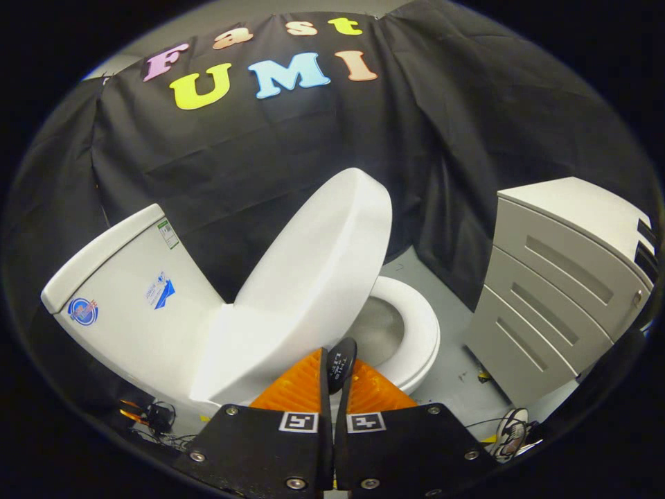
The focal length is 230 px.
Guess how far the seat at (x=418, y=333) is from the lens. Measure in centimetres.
Around 29.1 cm
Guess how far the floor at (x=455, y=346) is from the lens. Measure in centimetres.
Around 61.5 cm
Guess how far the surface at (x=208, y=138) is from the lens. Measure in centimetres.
Around 78.0 cm
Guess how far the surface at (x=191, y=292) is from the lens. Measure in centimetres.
Around 35.8 cm
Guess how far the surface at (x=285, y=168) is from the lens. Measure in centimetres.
Around 91.9 cm
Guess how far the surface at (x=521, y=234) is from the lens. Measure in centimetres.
Around 30.2 cm
